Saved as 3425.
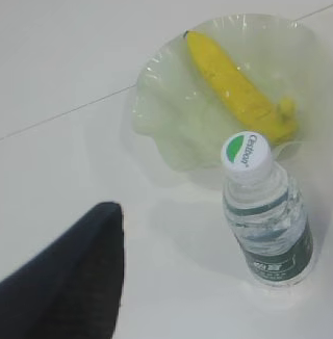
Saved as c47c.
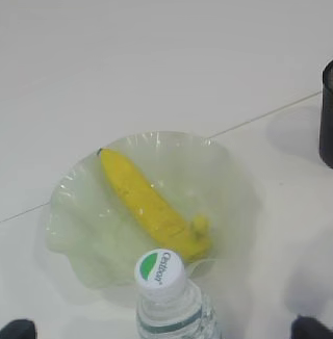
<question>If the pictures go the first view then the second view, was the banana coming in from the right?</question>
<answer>yes</answer>
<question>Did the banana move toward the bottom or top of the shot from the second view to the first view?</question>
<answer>top</answer>
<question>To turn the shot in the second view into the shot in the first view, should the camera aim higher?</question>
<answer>no</answer>
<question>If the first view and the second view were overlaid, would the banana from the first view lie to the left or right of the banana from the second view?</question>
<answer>right</answer>
